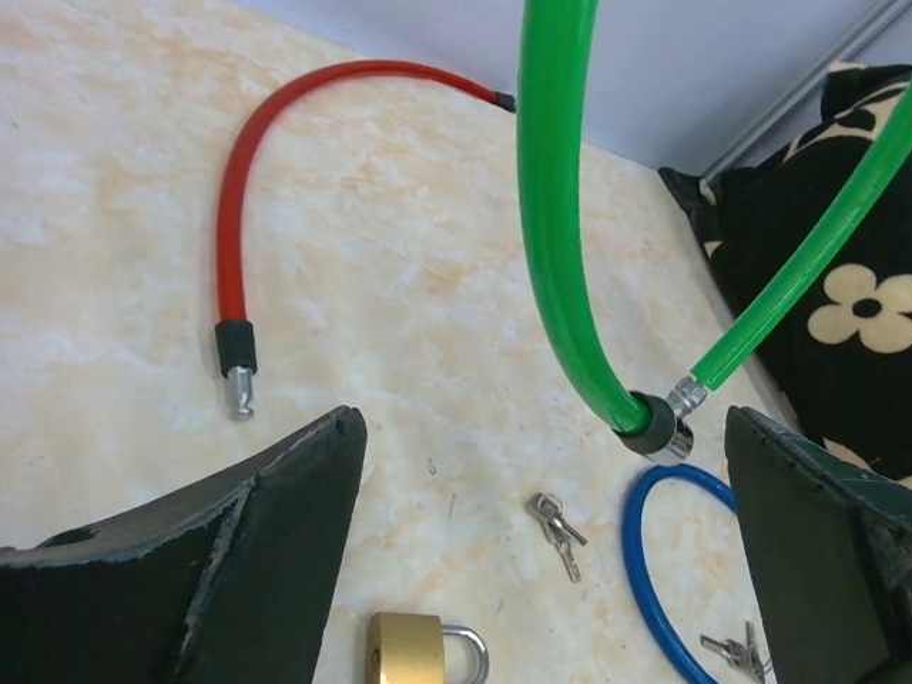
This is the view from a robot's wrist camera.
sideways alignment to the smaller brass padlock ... Left 59 millimetres
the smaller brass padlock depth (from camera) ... 260 millimetres
